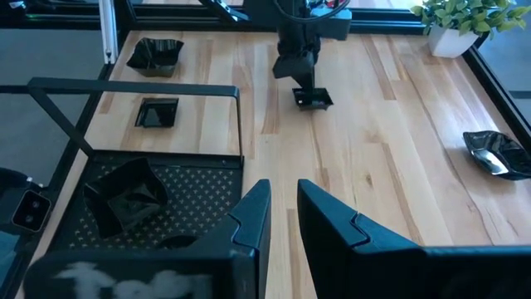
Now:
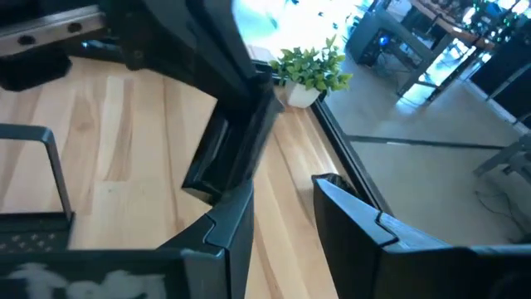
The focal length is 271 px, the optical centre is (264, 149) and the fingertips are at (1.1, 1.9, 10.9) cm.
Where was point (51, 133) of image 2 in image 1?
[237, 90]
